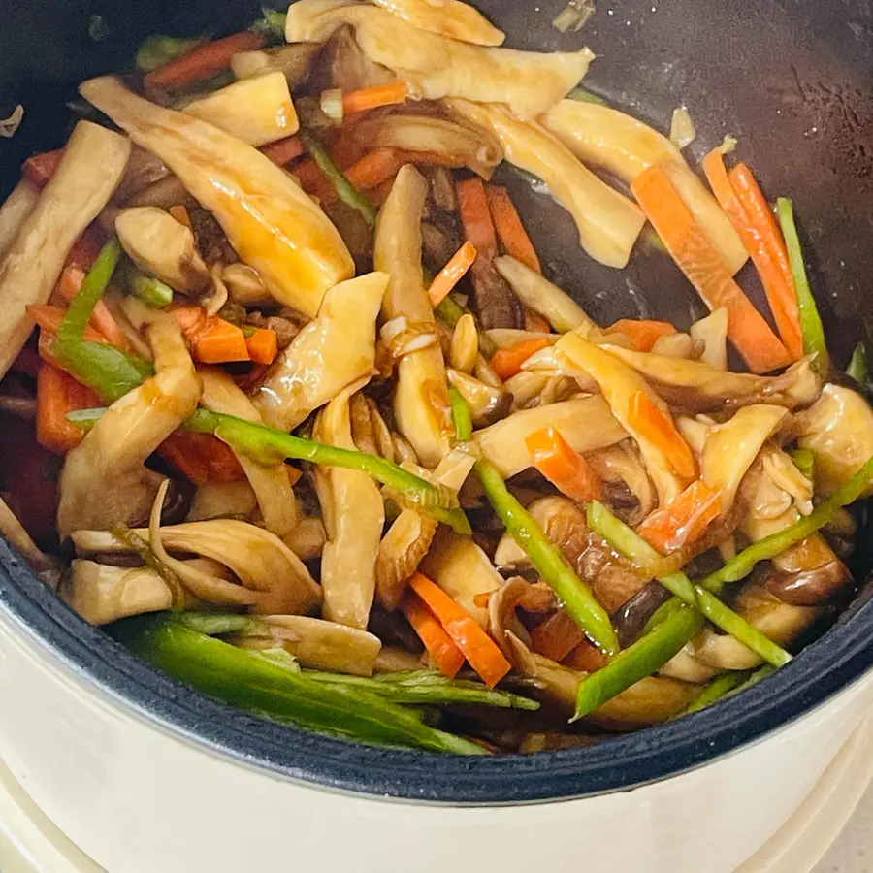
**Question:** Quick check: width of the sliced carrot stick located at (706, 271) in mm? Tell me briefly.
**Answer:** Measured across, the sliced carrot stick located at (706, 271) comes to 8 mm.

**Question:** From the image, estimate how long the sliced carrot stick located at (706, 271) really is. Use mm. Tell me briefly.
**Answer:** The longest visible dimension of the sliced carrot stick located at (706, 271) is 52 mm.

